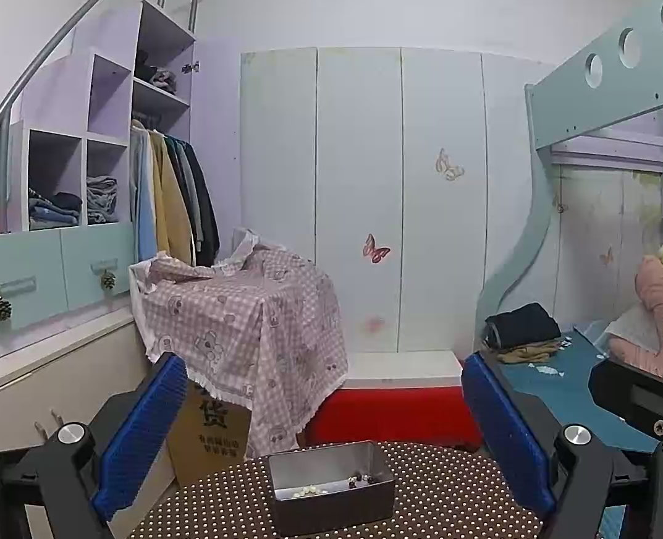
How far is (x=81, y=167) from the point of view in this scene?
0.976 m

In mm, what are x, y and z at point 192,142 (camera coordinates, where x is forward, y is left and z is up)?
(1685, 670, 607)

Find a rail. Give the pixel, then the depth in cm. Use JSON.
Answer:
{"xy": [66, 33], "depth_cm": 80.4}

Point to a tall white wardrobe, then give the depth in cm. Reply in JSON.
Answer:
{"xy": [362, 197], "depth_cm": 173.2}

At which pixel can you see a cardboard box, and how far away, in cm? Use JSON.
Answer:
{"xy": [208, 432], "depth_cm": 117.9}

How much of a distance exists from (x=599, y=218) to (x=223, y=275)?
182.5cm

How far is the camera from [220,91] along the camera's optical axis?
65.02 inches

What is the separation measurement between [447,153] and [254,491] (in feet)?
5.231

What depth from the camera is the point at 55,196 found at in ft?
3.037

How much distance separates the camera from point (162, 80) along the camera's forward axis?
1454 millimetres

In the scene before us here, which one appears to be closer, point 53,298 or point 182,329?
point 53,298

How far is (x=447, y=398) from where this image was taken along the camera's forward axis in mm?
1458

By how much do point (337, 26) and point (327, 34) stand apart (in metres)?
0.068

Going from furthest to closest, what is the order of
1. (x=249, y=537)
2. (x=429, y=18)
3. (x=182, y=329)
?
(x=429, y=18), (x=182, y=329), (x=249, y=537)

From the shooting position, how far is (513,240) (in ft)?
5.485

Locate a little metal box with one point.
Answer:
(332, 487)

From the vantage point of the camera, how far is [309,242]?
5.870 feet

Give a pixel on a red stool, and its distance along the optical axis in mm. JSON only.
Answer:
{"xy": [393, 413], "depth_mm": 1492}

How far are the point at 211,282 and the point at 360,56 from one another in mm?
1249

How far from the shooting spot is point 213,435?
1.177 m

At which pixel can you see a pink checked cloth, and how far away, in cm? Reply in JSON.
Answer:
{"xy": [245, 314], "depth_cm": 105.4}

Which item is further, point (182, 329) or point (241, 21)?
point (241, 21)

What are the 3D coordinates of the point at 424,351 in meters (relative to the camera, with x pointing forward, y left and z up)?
(1.809, -0.456, -0.402)
